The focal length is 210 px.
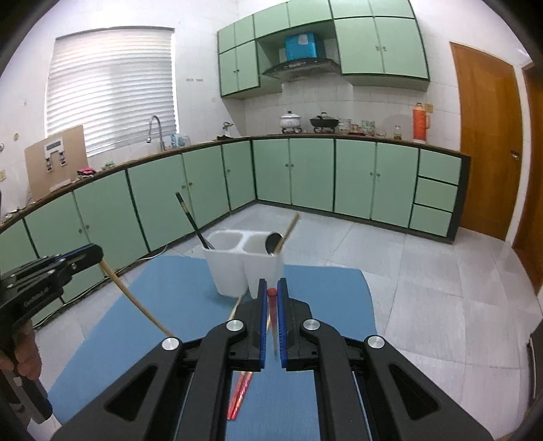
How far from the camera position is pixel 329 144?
1.645m

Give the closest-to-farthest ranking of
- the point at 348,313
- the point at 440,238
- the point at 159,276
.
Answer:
the point at 348,313
the point at 159,276
the point at 440,238

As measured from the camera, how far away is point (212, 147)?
171.5 cm

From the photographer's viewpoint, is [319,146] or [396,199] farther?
[319,146]

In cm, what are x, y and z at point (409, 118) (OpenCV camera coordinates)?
(136.5, -110.8, 150.3)

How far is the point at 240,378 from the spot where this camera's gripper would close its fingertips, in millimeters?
222

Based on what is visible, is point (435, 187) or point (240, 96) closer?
point (435, 187)

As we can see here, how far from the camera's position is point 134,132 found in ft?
4.899

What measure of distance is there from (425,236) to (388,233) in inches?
13.79

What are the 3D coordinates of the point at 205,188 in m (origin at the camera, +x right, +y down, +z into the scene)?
(-0.580, -0.377, 1.760)

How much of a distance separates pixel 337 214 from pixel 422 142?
1034 millimetres

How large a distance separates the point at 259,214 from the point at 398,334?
5.519ft

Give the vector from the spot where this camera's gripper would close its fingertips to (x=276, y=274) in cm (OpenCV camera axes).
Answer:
(0.7, 4.0, 22.8)

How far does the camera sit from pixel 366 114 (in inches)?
69.02

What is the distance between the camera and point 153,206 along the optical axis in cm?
139.1

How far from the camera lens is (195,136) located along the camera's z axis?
81.71 inches

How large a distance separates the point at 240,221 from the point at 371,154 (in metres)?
1.339

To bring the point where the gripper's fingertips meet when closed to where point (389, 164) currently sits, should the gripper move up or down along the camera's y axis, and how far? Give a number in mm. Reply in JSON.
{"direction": "up", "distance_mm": 565}

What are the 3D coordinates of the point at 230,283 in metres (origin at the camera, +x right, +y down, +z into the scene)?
(-0.079, 0.104, 0.393)

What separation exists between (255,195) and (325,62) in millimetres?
1632

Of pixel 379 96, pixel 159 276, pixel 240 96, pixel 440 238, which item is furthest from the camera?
pixel 240 96

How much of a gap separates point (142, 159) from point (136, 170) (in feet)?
0.282

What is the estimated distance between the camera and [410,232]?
1.513 meters

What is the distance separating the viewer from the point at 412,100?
4.573 feet

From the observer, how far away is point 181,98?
5.827ft

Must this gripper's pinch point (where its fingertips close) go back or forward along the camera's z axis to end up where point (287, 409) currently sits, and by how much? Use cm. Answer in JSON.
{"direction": "forward", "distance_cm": 7.4}
